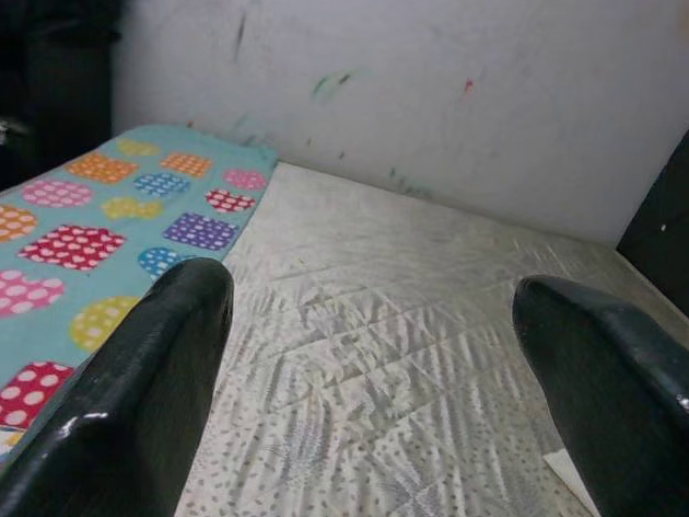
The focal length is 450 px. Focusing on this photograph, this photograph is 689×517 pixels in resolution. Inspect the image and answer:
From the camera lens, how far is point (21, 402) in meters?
0.516

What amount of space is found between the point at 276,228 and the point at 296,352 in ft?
1.330

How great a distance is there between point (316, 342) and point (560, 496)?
0.406 m

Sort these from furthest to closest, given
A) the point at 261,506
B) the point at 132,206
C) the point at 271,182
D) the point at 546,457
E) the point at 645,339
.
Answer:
the point at 271,182, the point at 132,206, the point at 546,457, the point at 261,506, the point at 645,339

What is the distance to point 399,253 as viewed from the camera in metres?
1.082

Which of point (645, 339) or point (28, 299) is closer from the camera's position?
point (645, 339)

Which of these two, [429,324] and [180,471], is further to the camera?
[429,324]

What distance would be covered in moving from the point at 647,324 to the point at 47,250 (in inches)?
34.87

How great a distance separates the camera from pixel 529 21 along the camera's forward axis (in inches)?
49.41

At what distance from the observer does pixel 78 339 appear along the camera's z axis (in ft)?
2.020

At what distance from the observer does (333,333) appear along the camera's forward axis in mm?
763

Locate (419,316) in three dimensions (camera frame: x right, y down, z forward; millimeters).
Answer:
(147, 113, 870)

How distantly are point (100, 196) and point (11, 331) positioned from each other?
42.4 centimetres

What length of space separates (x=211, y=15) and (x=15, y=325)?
3.452 feet

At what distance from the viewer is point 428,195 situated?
4.879 feet

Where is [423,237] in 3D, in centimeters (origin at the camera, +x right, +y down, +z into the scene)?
(21.4, -5.6, 120.3)

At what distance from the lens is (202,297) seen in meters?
0.083

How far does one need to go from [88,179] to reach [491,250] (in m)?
1.030

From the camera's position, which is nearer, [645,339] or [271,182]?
[645,339]

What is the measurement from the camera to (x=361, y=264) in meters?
0.990

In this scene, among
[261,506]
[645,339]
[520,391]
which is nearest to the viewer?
[645,339]

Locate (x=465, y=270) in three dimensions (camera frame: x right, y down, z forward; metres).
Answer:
(0.300, 0.030, 1.101)

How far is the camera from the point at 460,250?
1.195 metres
